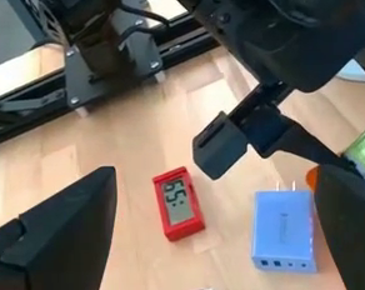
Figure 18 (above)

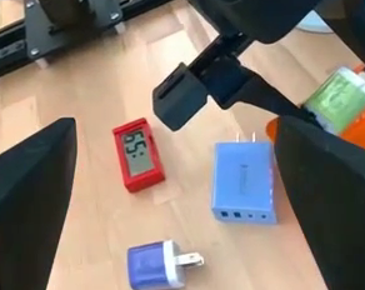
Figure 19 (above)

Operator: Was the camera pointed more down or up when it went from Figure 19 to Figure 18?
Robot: up
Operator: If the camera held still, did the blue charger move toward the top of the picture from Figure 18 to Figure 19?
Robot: yes
